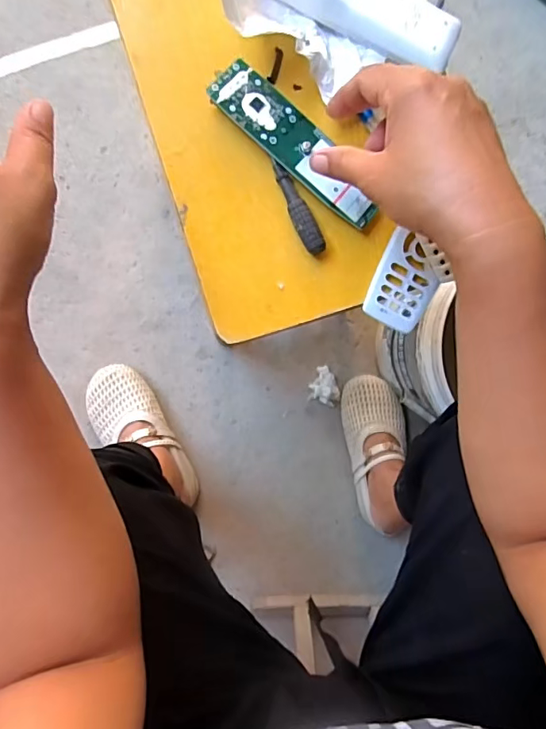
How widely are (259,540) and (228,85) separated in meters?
0.681

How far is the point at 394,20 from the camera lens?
1.197 ft

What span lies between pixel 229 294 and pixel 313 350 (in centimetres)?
45.8

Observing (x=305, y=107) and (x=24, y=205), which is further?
(x=305, y=107)

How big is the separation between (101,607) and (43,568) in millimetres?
41

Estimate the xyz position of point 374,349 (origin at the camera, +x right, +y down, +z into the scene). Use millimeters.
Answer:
(167, -24, 823)

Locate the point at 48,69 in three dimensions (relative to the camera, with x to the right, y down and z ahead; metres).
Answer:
(-0.350, -0.458, 0.773)

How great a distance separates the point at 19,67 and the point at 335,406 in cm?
72.3

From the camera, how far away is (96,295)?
778 mm

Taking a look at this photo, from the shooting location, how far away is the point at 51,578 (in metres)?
0.248

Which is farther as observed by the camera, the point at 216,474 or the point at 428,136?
the point at 216,474

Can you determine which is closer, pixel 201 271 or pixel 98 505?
pixel 98 505

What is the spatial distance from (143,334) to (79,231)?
18.7 cm

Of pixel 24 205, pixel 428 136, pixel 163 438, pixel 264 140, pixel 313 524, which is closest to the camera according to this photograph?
pixel 24 205

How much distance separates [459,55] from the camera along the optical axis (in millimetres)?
846

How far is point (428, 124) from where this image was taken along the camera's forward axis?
0.863 feet

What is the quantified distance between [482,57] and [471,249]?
796 mm

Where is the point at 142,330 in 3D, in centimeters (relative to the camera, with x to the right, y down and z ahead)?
(-20.8, -5.4, 79.3)

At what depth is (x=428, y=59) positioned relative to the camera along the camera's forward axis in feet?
1.210

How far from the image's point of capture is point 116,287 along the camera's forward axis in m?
0.784

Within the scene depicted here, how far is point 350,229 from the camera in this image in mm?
382

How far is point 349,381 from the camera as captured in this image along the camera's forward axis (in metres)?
0.816

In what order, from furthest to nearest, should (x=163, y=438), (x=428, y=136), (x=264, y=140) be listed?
(x=163, y=438) → (x=264, y=140) → (x=428, y=136)
